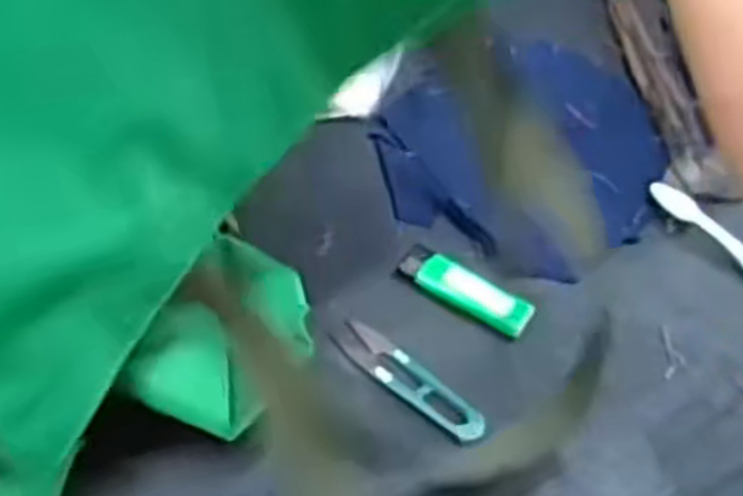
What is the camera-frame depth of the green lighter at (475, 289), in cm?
61.4
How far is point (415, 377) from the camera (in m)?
0.59
